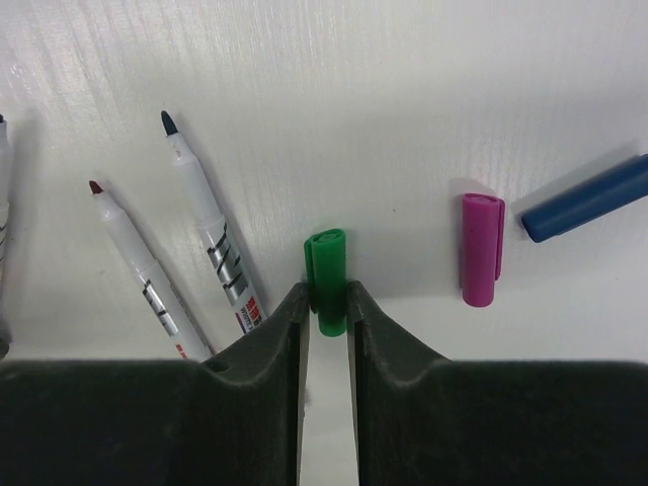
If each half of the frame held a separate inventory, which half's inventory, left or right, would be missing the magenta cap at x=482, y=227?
Left.
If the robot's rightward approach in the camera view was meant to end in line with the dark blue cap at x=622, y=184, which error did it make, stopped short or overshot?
Stopped short.
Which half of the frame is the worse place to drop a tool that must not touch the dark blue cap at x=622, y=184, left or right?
Right.
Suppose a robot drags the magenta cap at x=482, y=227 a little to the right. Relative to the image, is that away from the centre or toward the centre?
Away from the centre.
